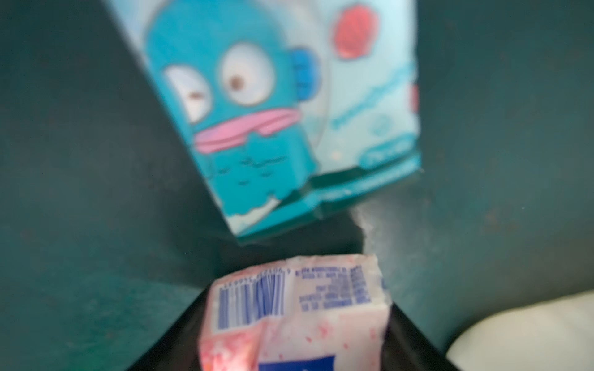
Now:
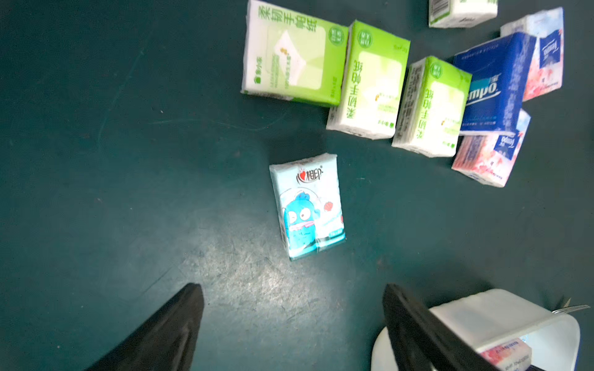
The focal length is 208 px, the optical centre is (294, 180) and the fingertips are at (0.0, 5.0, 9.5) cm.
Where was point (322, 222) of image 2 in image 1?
[330, 112]
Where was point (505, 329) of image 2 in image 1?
out of view
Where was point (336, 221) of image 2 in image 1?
[389, 108]
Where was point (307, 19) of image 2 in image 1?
out of view
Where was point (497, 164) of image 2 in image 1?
out of view
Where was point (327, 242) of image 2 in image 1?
[353, 186]
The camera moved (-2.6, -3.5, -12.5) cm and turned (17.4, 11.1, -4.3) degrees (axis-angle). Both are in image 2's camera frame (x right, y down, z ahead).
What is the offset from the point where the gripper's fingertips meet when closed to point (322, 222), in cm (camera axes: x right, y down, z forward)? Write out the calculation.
Match in image 1: (330, 112)
Lens distortion: small
Without the rotation = (330, 112) rotated by (-17.4, -11.1, 4.3) degrees = (291, 179)
Parallax in y = 179 − 222 = -43 px
Pixels from centre = 179 − 180 = -1 px
Depth = (focal length × move down − pixels from centre × move ahead) / parallax = (208 × (-3.5) − (-1) × (-12.5)) / (-43) = (-728 − 12.5) / (-43) = -740.5 / (-43) = 17.2 cm
Right of the camera ≈ 2.3 cm
Down from the camera ≈ 3.2 cm
From the fingertips = (right, down, depth) − fingertips = (2.3, 3.2, 17.2) − (0.0, 5.0, 9.5) = (2.3, -1.8, 7.7) cm
Between the fingers? no
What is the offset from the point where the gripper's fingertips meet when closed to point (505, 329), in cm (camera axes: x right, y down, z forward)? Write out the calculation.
Match in image 1: out of view, so can't triangulate
Depth by eye ≈ 20.6 cm
Right of the camera ≈ 21.0 cm
Down from the camera ≈ 13.8 cm
From the fingertips = (right, down, depth) − fingertips = (21.0, 13.8, 20.6) − (0.0, 5.0, 9.5) = (21.0, 8.8, 11.1) cm
Between the fingers? no
